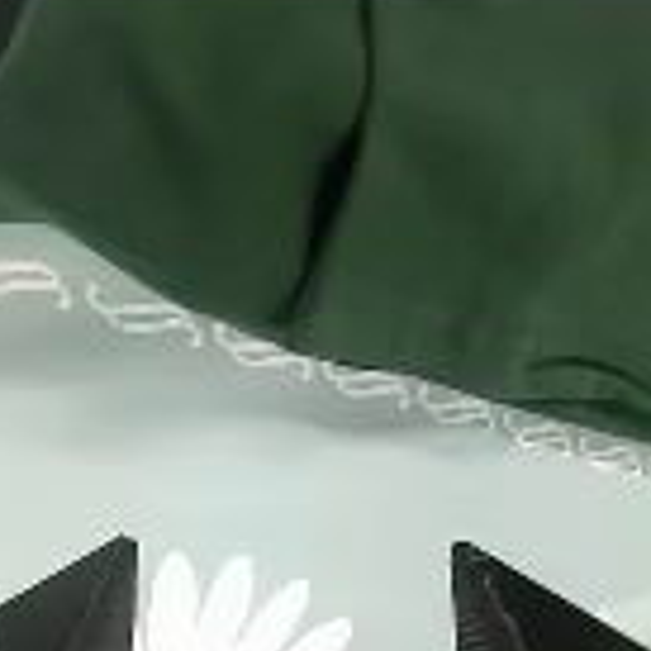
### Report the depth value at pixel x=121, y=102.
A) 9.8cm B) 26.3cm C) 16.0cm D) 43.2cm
B)

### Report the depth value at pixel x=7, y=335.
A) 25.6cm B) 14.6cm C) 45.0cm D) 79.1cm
A)

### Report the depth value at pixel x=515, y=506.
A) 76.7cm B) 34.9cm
B)

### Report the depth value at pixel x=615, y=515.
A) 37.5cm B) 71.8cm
A)

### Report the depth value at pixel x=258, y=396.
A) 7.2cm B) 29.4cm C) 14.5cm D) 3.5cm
B)

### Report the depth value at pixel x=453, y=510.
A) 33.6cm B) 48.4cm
A)

